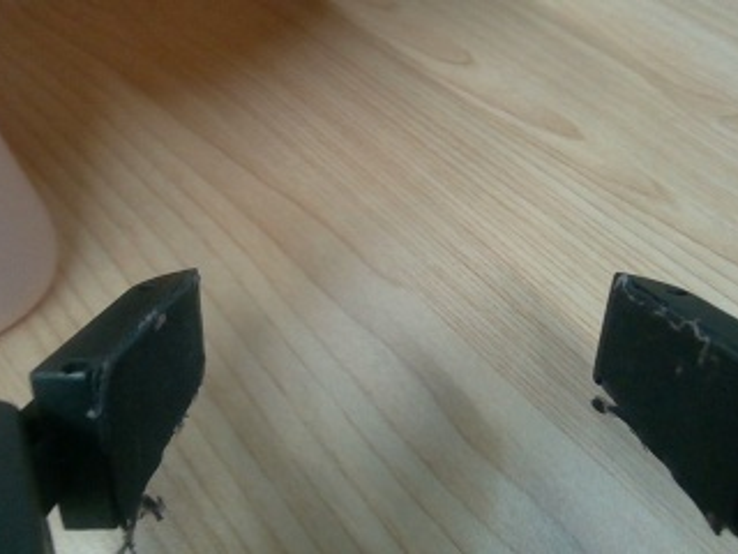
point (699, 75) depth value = 21 cm
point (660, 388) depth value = 8 cm
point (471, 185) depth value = 16 cm
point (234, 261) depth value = 14 cm
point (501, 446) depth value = 12 cm
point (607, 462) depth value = 12 cm
